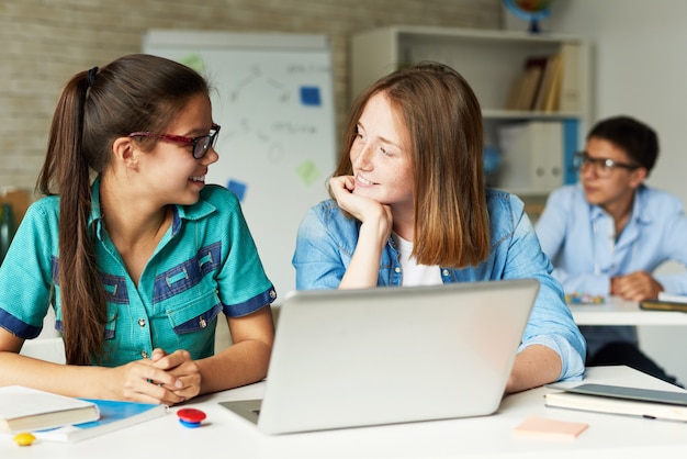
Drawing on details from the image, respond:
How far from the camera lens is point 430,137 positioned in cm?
175

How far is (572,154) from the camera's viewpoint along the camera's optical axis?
538 cm

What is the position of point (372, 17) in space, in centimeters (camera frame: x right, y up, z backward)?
(16, 118, -524)

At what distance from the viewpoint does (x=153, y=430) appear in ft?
4.35

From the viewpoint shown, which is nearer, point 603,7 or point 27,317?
point 27,317

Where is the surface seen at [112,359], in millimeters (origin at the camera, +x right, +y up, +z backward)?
(-435, -245, -1776)

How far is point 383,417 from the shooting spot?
132cm

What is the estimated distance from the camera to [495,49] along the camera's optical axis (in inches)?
218

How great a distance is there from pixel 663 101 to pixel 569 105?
61cm

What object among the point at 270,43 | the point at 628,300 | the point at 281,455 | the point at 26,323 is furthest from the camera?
the point at 270,43

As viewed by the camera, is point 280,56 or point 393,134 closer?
point 393,134

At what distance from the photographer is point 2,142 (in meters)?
4.21

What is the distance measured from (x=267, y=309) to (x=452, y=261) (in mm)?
385

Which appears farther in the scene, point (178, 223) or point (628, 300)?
point (628, 300)

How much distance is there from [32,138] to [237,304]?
9.20 feet

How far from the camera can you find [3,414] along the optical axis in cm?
130

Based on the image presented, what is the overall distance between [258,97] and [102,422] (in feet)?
10.7

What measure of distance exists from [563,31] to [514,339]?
14.9 feet

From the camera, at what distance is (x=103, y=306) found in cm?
173

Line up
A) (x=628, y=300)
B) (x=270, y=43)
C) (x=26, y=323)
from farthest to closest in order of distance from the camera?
(x=270, y=43) > (x=628, y=300) > (x=26, y=323)

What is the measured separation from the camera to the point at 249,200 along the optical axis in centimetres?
442

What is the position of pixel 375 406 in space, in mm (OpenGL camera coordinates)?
(45, -245, -1302)

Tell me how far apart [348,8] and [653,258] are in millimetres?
2429
